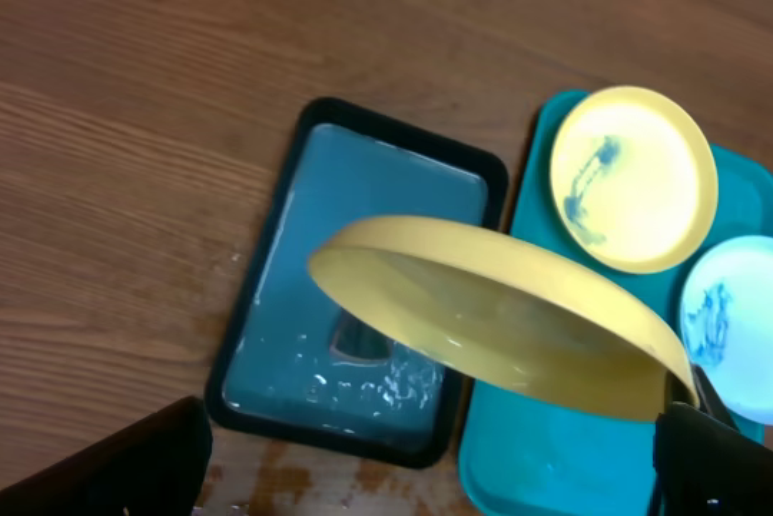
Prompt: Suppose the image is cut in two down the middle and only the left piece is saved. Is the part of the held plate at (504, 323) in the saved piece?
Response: no

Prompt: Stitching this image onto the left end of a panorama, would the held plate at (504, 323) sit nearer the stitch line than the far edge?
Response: yes

